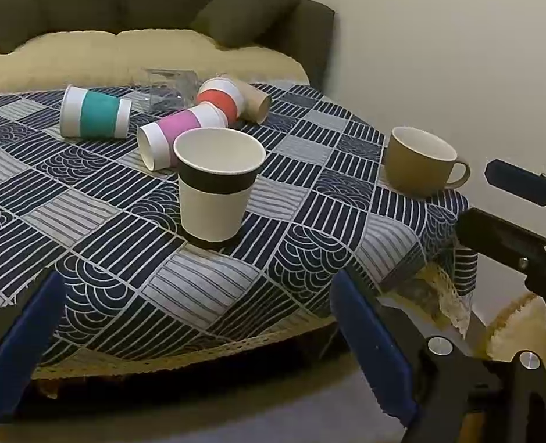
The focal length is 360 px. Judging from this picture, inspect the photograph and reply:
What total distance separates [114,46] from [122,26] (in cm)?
36.2

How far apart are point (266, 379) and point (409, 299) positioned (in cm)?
30.4

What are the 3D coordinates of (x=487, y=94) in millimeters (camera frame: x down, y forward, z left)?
(-267, 696, -520)

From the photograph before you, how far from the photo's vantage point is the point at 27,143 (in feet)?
1.280

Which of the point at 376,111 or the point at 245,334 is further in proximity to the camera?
the point at 376,111

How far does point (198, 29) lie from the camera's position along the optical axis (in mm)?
1218

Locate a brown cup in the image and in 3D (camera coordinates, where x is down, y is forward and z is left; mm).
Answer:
(254, 100), at (-186, 532, 25)

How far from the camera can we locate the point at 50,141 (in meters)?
0.409

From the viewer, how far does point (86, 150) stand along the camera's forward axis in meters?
0.414

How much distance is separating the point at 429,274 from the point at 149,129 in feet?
1.574

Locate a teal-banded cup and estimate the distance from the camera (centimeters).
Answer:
(95, 113), 40.4 centimeters

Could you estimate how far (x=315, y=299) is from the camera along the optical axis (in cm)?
36.8

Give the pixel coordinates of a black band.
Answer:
(217, 183)

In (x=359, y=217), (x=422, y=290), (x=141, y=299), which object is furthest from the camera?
(x=422, y=290)

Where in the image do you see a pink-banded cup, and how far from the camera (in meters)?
[185,140], 0.286 meters

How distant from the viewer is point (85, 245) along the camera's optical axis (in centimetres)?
28.6

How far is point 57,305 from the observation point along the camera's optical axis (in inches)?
3.84

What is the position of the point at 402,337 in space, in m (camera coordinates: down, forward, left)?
(0.031, 0.089, -0.035)

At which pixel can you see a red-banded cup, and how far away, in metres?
(222,96), 0.482 metres

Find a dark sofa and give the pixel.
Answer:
(123, 19)

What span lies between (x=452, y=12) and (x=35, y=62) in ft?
3.702

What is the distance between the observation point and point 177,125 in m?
0.387

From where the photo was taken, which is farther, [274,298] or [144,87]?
[144,87]
